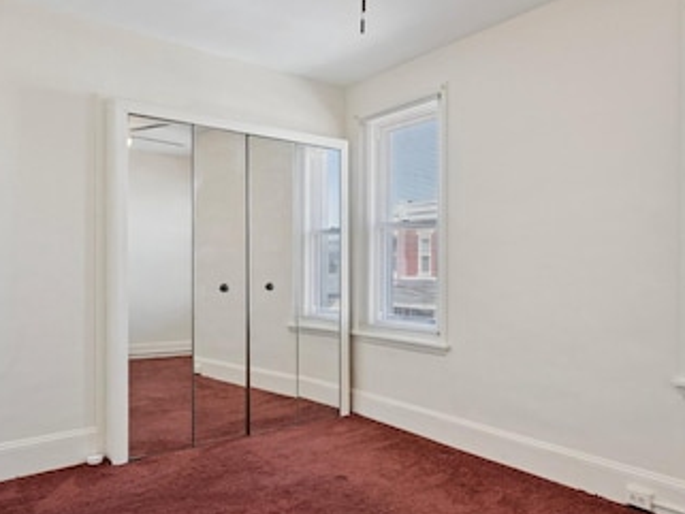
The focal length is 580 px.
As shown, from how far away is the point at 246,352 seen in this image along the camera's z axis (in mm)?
3937

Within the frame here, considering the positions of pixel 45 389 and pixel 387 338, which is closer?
pixel 45 389

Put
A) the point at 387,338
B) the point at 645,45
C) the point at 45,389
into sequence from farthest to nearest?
the point at 387,338 > the point at 45,389 > the point at 645,45

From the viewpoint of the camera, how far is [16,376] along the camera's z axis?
3.25 metres

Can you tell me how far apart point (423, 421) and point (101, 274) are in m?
2.19

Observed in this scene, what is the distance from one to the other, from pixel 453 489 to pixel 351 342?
5.44 ft

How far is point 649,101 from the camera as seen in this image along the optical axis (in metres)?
2.63

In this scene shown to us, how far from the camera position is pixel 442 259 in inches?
146

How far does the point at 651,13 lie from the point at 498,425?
2285 millimetres

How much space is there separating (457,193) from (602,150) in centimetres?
99

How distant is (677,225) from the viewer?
2.52m

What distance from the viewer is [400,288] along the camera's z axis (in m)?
4.25

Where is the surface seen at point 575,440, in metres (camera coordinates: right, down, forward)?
(1.20, 0.95, 2.91)

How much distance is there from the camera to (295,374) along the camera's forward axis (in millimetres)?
4199

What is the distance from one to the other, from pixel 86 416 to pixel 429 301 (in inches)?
87.9

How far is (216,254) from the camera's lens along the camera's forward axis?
3803mm

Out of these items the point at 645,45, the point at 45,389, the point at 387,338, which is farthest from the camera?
the point at 387,338

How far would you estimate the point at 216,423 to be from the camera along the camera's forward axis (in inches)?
149

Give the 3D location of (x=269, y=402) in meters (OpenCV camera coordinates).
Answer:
(-0.48, 1.00, 4.04)

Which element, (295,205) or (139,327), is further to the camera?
(295,205)

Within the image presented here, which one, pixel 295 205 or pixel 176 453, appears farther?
pixel 295 205

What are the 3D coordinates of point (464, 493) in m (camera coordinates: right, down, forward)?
(0.62, 1.19, 2.88)

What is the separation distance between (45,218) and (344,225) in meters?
1.96
